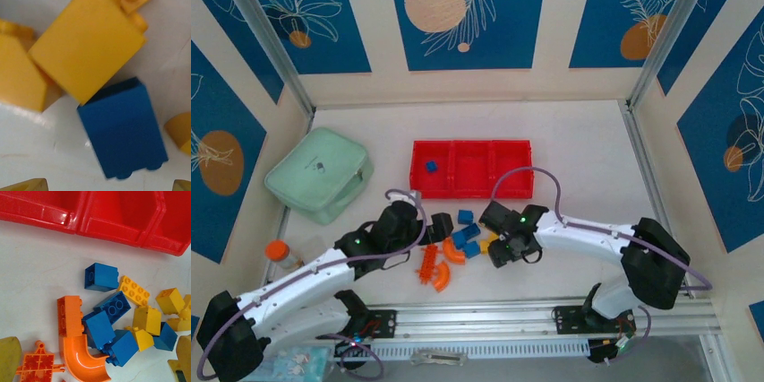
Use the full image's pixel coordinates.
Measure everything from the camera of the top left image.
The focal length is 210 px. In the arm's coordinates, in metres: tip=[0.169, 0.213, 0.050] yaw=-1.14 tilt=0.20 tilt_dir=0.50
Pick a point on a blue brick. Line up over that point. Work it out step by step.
Blue brick: at (122, 128)
Spot straight below the gripper: (110, 181)
Error right in the picture ≈ 0.005 m
Error up in the picture ≈ 0.027 m
Picture right, in the arm's axes = (cos(yaw), sin(yaw)) = (cos(-1.14), sin(-1.14)) = (0.418, -0.909)
Picture up, in the arm's axes = (-sin(yaw), cos(yaw)) = (0.909, 0.418)
Move = error right × picture right + error up × picture up = 0.005 × (0.418, -0.909) + 0.027 × (0.909, 0.418) = (0.027, 0.007) m
New position = tip + move = (0.169, 0.213) + (0.027, 0.007) = (0.196, 0.220) m
Distance to move = √(0.027² + 0.007²) = 0.028 m
Lined up before the move (within 0.02 m)? 0.028 ≥ 0.02, so no
